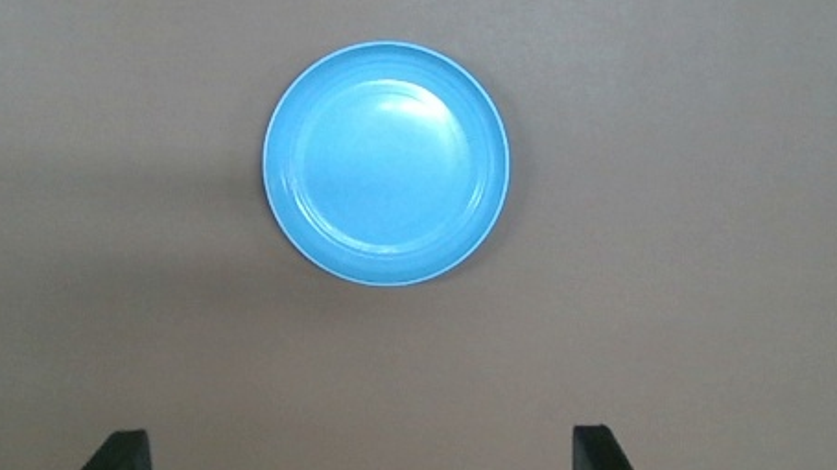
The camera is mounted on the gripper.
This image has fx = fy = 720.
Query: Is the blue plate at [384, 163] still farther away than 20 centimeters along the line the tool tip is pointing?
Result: Yes.
